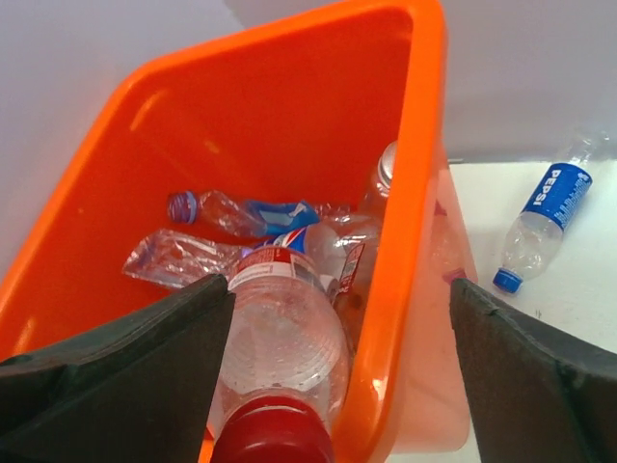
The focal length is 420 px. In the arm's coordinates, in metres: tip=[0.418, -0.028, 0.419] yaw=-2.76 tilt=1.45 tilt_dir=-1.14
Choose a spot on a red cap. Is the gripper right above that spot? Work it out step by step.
Red cap: at (274, 431)
Where the gripper would land: (366, 312)
Gap right in the image ≈ -0.004 m
Gap up in the image ≈ -0.052 m
Image right, in the arm's axes = (cos(yaw), sin(yaw)) = (cos(-2.76), sin(-2.76)) = (-0.928, -0.372)
Image up, in the arm's axes = (-sin(yaw), cos(yaw)) = (0.372, -0.928)
Move = gap right · image right + gap up · image up = -0.004 · (-0.928, -0.372) + (-0.052) · (0.372, -0.928) = (-0.016, 0.050) m
Goal = tip + move = (0.418, -0.028) + (-0.016, 0.050) = (0.402, 0.022) m
Length of the move = √((-0.016)² + 0.050²) = 0.052 m
Lined up (within 0.02 m)? 0.052 ≥ 0.02, so no
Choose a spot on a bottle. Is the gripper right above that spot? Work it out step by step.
Bottle: at (546, 216)
Where the gripper would land: (366, 312)
Gap right in the image ≈ 0.115 m
Gap up in the image ≈ 0.222 m
Image right, in the arm's axes = (cos(yaw), sin(yaw)) = (cos(-2.76), sin(-2.76)) = (-0.928, -0.372)
Image up, in the arm's axes = (-sin(yaw), cos(yaw)) = (0.372, -0.928)
Move = gap right · image right + gap up · image up = 0.115 · (-0.928, -0.372) + 0.222 · (0.372, -0.928) = (-0.024, -0.249) m
Goal = tip + move = (0.418, -0.028) + (-0.024, -0.249) = (0.394, -0.277) m
Length of the move = √((-0.024)² + (-0.249)²) = 0.250 m
Lined up (within 0.02 m)? 0.250 ≥ 0.02, so no
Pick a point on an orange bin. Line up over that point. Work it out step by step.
Orange bin: at (262, 116)
Where the gripper would land: (366, 312)
Gap right in the image ≈ -0.123 m
Gap up in the image ≈ 0.229 m
Image right, in the arm's axes = (cos(yaw), sin(yaw)) = (cos(-2.76), sin(-2.76)) = (-0.928, -0.372)
Image up, in the arm's axes = (-sin(yaw), cos(yaw)) = (0.372, -0.928)
Move = gap right · image right + gap up · image up = -0.123 · (-0.928, -0.372) + 0.229 · (0.372, -0.928) = (0.199, -0.167) m
Goal = tip + move = (0.418, -0.028) + (0.199, -0.167) = (0.617, -0.195) m
Length of the move = √(0.199² + (-0.167)²) = 0.260 m
Lined up before the move (within 0.02 m)? 0.260 ≥ 0.02, so no
